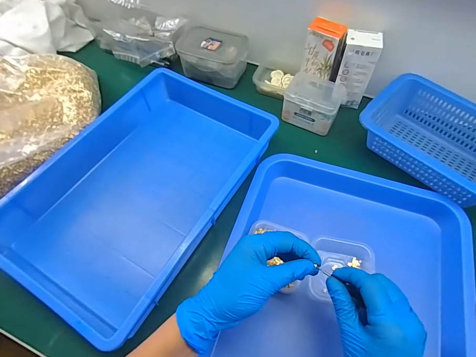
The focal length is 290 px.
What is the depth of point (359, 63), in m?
0.485
